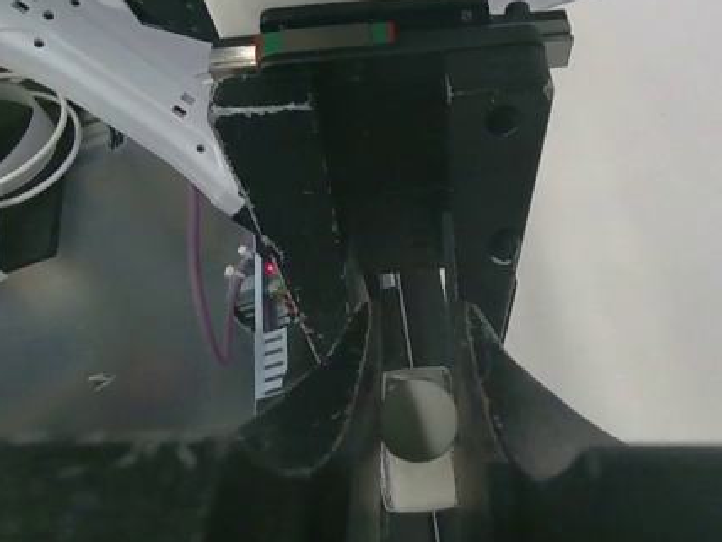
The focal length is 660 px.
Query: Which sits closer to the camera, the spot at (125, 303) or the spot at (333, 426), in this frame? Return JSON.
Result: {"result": "spot at (333, 426)"}
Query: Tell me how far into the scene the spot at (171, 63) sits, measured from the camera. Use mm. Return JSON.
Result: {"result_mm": 422}
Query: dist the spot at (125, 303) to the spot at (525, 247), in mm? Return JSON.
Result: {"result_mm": 378}
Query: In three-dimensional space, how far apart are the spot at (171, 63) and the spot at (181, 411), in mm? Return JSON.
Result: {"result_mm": 287}
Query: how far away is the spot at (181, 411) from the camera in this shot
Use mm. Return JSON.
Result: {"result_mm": 567}
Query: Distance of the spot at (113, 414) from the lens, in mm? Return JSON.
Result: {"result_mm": 590}
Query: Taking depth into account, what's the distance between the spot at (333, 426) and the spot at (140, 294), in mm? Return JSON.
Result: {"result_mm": 598}
